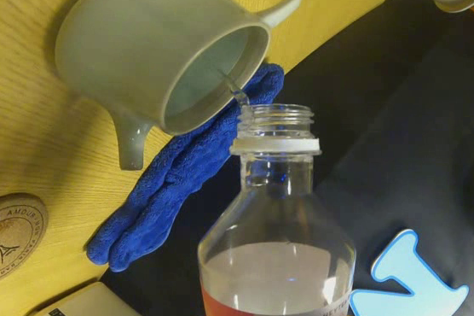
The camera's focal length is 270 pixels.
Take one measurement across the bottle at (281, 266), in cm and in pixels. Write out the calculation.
Physical size ≈ 5.4 cm
Edges: (199, 266), (354, 266)
Size in pixels = 354 − 199 = 155 px
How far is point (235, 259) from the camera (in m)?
0.084
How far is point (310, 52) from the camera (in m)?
0.432
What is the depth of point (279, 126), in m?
0.089
